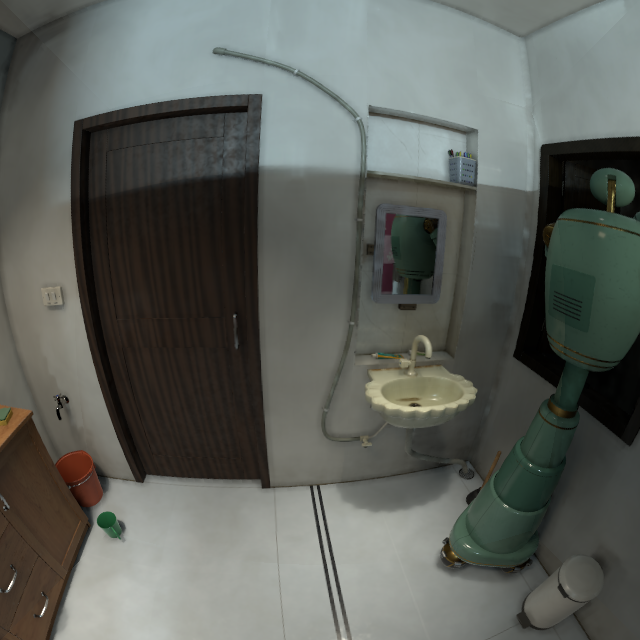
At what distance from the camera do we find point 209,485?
1648mm

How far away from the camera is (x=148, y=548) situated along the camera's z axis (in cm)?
113.9

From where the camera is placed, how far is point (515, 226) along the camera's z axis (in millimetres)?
1353

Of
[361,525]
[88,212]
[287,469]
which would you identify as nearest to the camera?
[88,212]

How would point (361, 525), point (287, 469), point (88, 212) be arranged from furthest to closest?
point (287, 469) > point (361, 525) > point (88, 212)

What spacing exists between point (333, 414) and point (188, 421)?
78.9cm

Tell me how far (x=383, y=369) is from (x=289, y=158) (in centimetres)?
105.5

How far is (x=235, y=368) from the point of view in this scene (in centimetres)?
146.1

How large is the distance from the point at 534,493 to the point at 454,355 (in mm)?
842

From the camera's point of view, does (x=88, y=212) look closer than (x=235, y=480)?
Yes

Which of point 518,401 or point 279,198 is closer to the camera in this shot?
point 279,198

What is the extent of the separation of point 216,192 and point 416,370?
1.250m

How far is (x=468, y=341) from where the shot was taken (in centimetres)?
153.4

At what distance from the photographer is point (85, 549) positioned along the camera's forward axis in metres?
0.998

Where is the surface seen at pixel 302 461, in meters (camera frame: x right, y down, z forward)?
(-0.099, 0.804, 1.645)

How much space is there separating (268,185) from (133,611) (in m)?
1.995

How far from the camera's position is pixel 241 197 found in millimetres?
1208

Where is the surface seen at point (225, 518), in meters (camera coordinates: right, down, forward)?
(-0.523, 1.099, 1.429)

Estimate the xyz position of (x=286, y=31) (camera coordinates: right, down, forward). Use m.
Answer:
(-0.142, -1.226, 0.917)

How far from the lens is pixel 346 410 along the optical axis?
5.122 feet

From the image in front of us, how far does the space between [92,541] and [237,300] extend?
1.581m

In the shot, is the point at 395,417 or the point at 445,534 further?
the point at 445,534

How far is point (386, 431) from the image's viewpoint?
65.11 inches
